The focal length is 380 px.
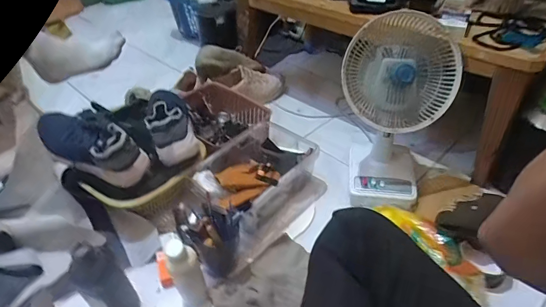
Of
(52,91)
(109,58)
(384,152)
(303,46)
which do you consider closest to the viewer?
(384,152)

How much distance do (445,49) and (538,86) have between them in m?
0.210

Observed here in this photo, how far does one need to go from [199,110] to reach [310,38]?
0.545 metres

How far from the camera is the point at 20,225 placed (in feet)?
2.303

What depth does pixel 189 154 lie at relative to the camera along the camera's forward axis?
2.481 ft

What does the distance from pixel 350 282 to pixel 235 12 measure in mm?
873

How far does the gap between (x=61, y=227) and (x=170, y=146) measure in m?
0.256

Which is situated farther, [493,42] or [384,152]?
[384,152]

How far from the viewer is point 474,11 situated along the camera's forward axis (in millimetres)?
805

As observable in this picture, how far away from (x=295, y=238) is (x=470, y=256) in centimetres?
31.6

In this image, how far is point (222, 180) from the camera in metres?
0.734

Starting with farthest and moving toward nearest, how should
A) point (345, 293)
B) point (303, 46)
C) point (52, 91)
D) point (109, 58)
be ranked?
point (303, 46)
point (52, 91)
point (109, 58)
point (345, 293)

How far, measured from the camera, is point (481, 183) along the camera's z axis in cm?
82.5

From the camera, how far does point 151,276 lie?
688 millimetres

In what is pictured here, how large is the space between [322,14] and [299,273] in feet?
1.842

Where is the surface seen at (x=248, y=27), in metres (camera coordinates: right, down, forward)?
(-0.068, -0.352, 1.048)

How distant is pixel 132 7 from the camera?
1732mm

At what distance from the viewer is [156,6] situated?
1.661 meters

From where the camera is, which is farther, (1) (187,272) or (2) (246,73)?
(2) (246,73)

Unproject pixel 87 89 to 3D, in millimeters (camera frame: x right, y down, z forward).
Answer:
(-580, -200, 1174)

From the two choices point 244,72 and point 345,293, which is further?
point 244,72

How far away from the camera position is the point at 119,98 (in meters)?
1.167

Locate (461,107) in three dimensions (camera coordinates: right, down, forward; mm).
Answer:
(576, -141, 1148)
